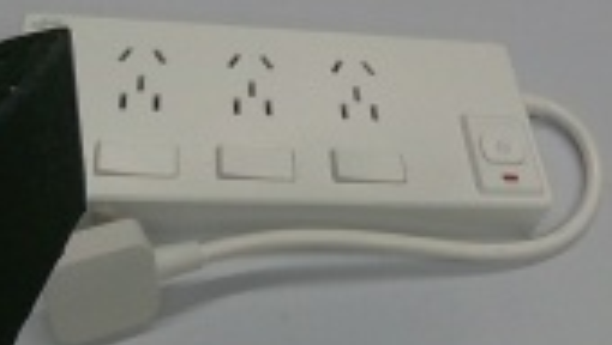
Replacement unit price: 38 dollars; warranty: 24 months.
Estimate depth: the spot at pixel column 253, row 260. Answer: 303 millimeters
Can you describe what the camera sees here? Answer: A white power strip with a row of sockets and rocker switches lies on a plain pale grey surface. Its white cord loops out from the right end and runs back below it to a chunky white plug at the lower left. A dark object covers part of the left edge of the view.
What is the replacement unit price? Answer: The replacement unit price is 38 dollars.
How far from the power strip at column 297, row 127 is the spot at pixel column 498, row 12? Answer: 152 millimeters
The spot at pixel column 498, row 12 or the spot at pixel column 135, row 113: which one is farther away from the camera? Answer: the spot at pixel column 498, row 12
In this image, is the power strip at column 297, row 127 over 600 millimeters away from the camera? (Y/N) Answer: N
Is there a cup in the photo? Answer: No, there is no cup in the photo.
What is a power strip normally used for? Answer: It is used to power several electrical devices from a single wall outlet.
